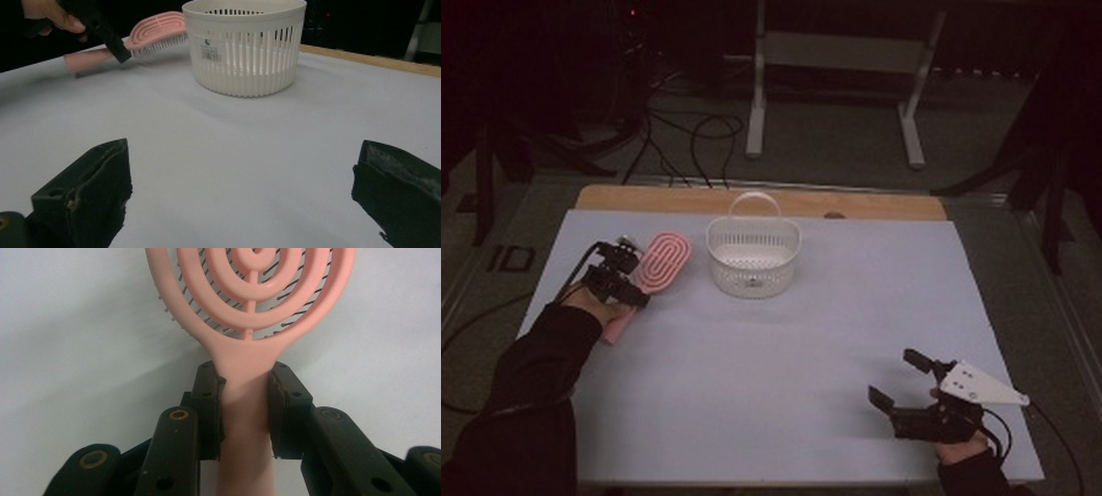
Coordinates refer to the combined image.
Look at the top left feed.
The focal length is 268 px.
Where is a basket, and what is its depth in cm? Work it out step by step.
Pixel: (243, 54)
Endpoints: (189, 44), (300, 44)
Size in the image = 300 − 189 = 111 px
Physical size ≈ 13.8 cm
Depth = focal length × physical size / size in the image = 268 × 13.8 / 111 = 33.3 cm
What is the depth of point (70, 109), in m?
0.355
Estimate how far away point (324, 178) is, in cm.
22.2
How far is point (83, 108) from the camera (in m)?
0.354
